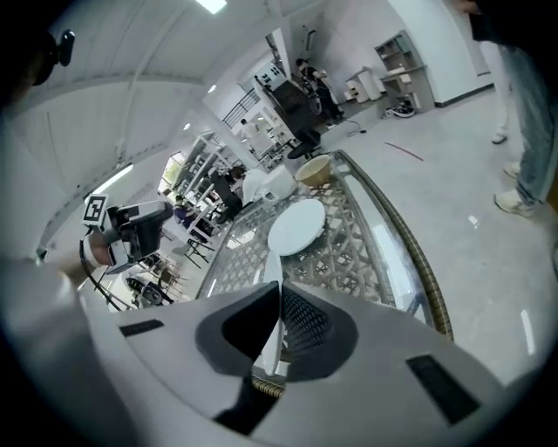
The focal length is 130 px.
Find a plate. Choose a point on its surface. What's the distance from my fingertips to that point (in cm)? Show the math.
Where the fingertips would meet: pixel (273, 281), depth ≈ 10.7 cm
Plate: pixel (299, 223), depth ≈ 30.8 cm
Ahead = object depth - fingertip depth = 30.8 - 10.7 = 20.1 cm
Right of the fingertips ≈ 4.8 cm
Down from the fingertips ≈ -4.2 cm
Total distance = √(ahead² + right² + down²) = √(20.1² + 4.8² + (-4.2)²) = 21.1 cm
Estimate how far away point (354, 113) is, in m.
2.110
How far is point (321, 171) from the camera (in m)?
0.332
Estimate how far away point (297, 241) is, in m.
0.271
